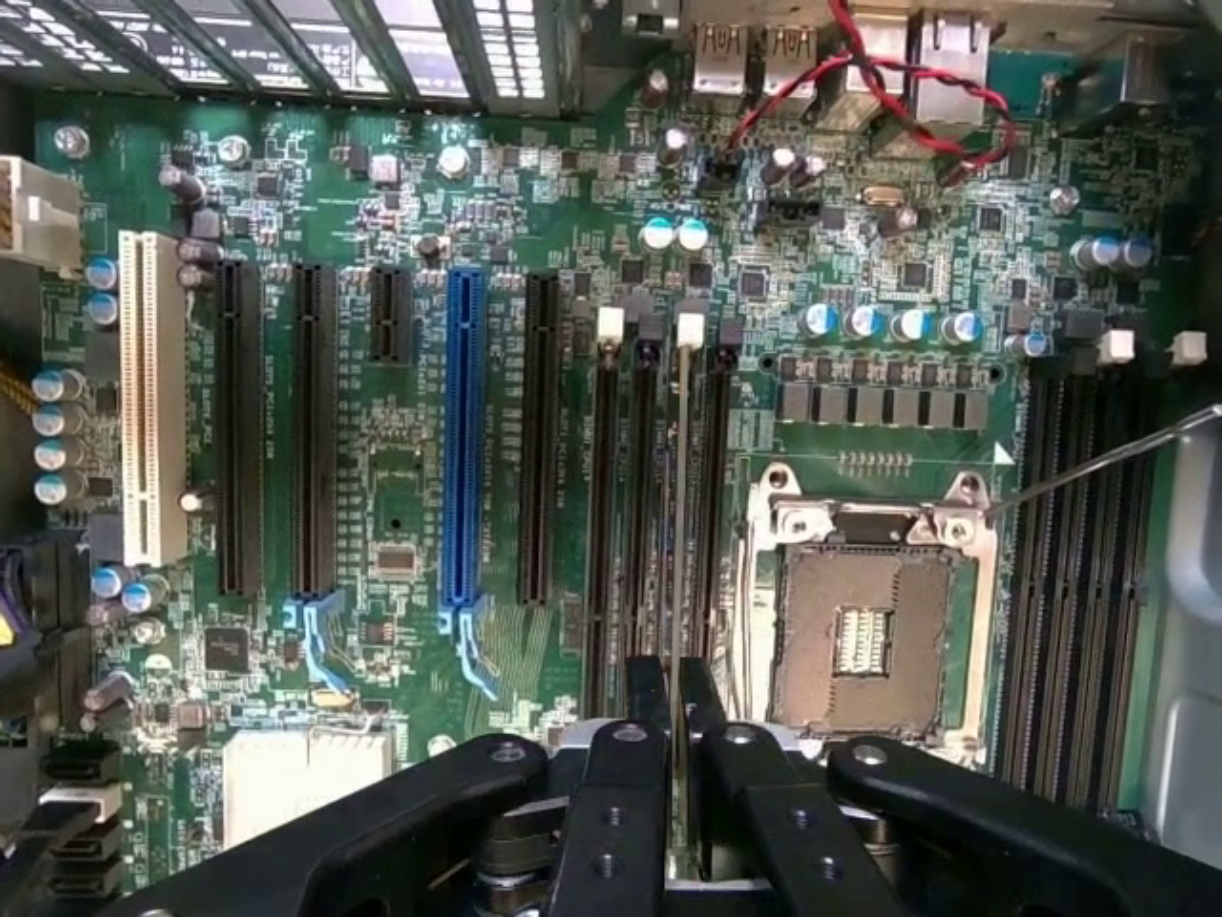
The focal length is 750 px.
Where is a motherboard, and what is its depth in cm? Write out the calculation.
Location: (472, 411)
Endpoints: (40, 493), (1032, 447)
Size in pixels = √((1032 - 40)² + (493 - 447)²) = 993 px
Real size ≈ 27.7 cm
Distance = focal length × real size / size in pixels = 750 × 27.7 / 993 = 20.9 cm
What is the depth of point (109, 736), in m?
0.215
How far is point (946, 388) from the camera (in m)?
0.216
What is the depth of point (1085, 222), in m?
0.213
